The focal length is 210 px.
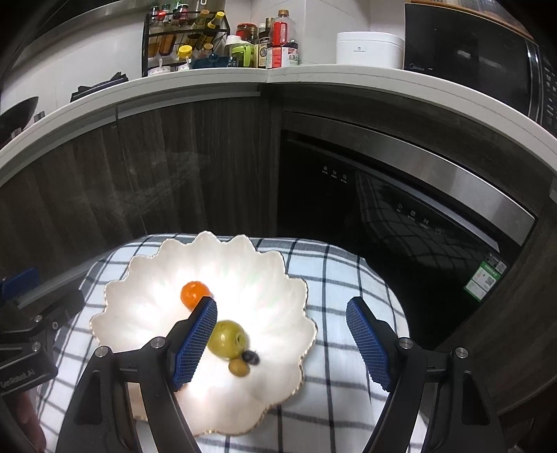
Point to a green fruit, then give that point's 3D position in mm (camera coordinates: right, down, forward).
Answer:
(228,339), at (-58, 109, 213)

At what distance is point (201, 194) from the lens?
53.6cm

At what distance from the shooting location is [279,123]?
51.7 centimetres

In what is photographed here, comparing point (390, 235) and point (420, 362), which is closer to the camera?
point (420, 362)

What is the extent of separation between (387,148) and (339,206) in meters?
0.182

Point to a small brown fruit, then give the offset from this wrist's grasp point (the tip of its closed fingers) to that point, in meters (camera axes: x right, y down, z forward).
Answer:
(238, 366), offset (-0.049, 0.107, 0.080)

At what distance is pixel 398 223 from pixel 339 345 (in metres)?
0.241

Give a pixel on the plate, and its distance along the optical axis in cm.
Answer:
[146,307], 26.6 cm

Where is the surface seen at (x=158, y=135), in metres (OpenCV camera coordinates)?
(-0.274, -0.232, 0.382)

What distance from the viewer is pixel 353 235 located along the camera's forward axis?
0.465 m

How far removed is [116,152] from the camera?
338 millimetres

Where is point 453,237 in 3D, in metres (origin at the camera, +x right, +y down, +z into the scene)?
(0.278, -0.004, 0.264)

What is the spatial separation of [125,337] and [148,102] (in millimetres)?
445

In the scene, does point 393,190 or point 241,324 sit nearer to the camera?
point 241,324

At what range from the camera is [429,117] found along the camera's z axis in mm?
228

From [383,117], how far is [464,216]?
0.211 meters

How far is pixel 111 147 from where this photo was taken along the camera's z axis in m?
0.322

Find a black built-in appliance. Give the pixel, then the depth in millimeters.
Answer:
(400, 194), 329 millimeters

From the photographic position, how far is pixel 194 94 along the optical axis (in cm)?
37.5

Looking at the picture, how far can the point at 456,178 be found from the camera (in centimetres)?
22.8

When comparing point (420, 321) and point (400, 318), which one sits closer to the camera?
point (400, 318)
